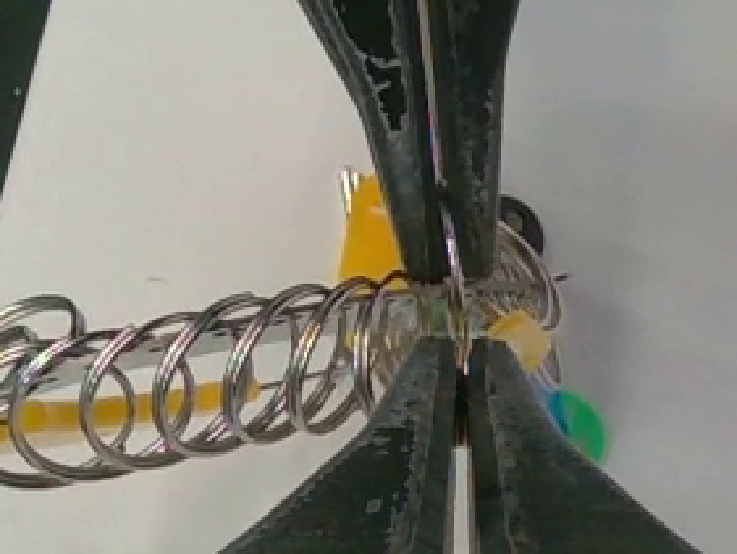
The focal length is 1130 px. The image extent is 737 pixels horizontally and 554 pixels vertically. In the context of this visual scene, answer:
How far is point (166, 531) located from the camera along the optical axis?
0.904 ft

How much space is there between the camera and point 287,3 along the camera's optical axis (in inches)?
11.99

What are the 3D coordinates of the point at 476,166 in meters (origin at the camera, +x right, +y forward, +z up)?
(0.015, 0.152, 0.015)

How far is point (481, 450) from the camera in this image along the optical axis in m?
0.107

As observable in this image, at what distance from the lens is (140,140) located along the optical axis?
0.291m

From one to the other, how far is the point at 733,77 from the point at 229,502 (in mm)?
188

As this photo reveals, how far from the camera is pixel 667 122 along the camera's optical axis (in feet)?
1.048

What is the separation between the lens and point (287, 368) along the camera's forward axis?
14.9 centimetres

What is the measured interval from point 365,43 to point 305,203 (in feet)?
0.518

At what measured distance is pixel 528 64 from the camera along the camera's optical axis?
0.315 m

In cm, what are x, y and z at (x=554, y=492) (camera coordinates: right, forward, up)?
(1.6, 9.3, -1.8)

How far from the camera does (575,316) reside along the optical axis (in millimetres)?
303

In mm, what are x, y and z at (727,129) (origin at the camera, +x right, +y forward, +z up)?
(106, 323, 43)

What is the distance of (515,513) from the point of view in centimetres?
8.9
